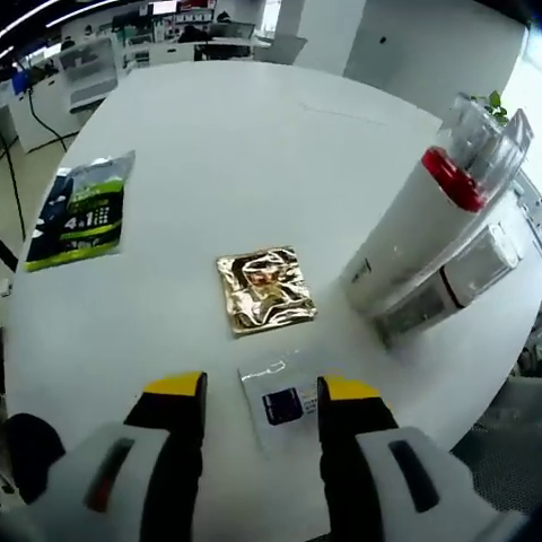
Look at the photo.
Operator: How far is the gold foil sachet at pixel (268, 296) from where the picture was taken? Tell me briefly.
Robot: Looking through the camera, the gold foil sachet at pixel (268, 296) is about 0.175 m away.
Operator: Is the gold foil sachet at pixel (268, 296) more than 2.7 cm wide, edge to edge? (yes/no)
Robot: Yes
